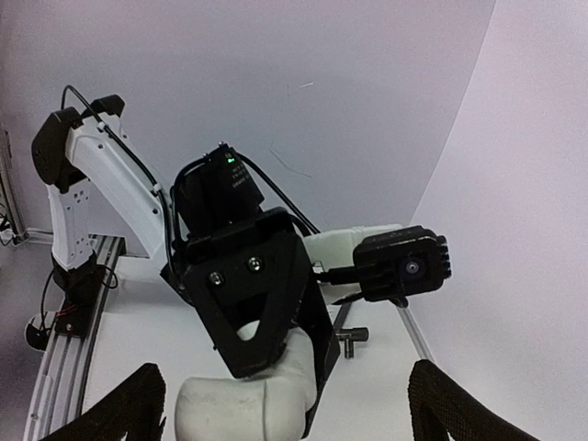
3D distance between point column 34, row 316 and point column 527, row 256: 0.98 m.
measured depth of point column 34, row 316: 0.49 m.
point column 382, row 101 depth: 0.63 m.
